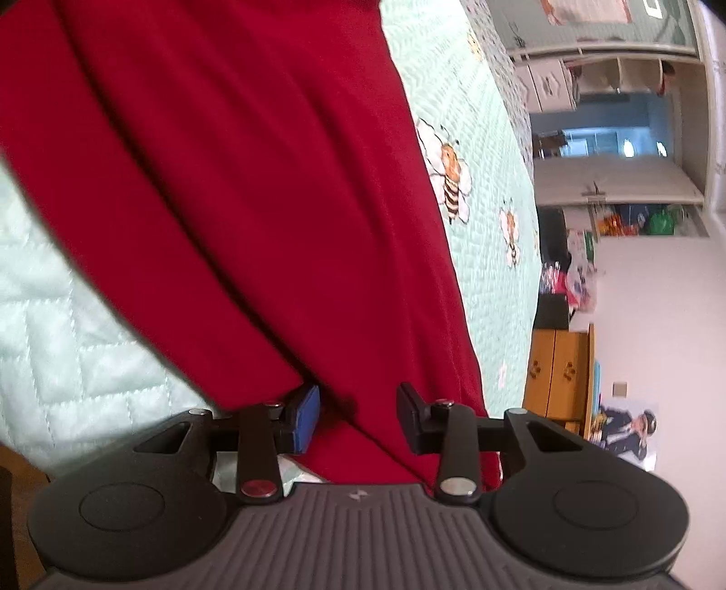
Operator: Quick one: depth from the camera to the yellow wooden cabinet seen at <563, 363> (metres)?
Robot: 1.185m.
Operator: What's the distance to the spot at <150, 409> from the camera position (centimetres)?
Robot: 9.1cm.
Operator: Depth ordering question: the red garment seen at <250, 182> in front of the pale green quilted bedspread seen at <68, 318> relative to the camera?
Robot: No.
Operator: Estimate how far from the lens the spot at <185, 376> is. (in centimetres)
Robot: 10.2cm.
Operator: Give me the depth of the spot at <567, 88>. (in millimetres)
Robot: 1574mm.
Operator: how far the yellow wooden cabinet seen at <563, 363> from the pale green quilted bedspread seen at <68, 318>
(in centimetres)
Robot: 146.6cm.
